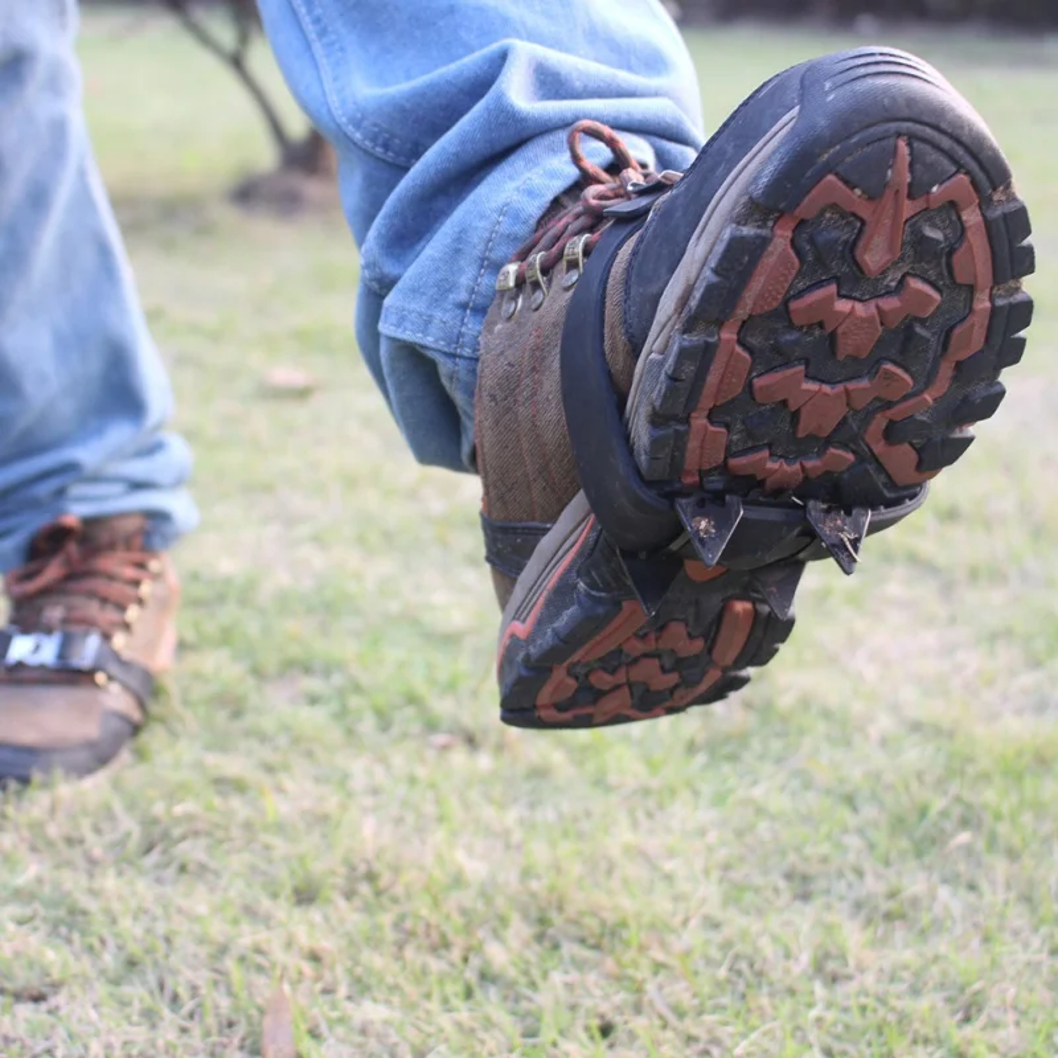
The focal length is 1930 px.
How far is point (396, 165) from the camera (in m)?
0.69
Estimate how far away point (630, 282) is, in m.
0.60
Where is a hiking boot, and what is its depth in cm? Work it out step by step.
Location: (737, 382)
Opposite edges: (504, 716), (948, 86)
Size in the image = √((948 − 504)² + (716 − 86)²) = 771 px
True size ≈ 23.3 cm
Depth = focal length × true size / size in the image = 1930 × 23.3 / 771 = 58.3 cm
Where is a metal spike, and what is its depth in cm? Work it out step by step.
Location: (840, 532)
Opposite edges: (817, 500), (857, 561)
Size in the image = √((857 − 817)² + (561 − 500)²) = 73 px
True size ≈ 2.2 cm
Depth = focal length × true size / size in the image = 1930 × 2.2 / 73 = 58.2 cm
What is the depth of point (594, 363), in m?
0.60
